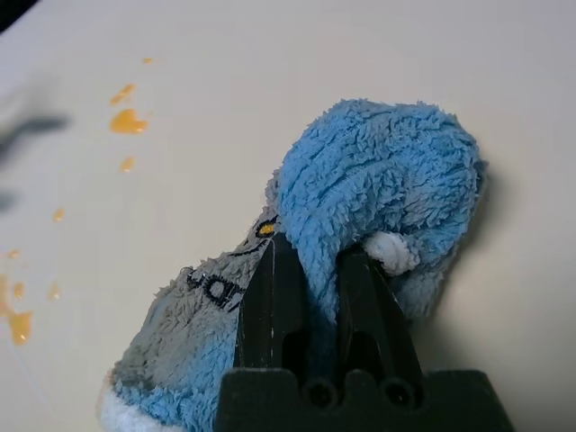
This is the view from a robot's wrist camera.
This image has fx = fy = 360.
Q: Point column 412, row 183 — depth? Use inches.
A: 4.3 inches
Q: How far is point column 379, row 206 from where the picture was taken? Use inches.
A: 4.1 inches
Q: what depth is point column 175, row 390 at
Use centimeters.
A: 9.9 centimeters
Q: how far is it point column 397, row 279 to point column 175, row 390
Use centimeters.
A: 7.3 centimeters
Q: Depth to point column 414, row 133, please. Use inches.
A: 4.4 inches
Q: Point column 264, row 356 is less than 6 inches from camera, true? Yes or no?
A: yes
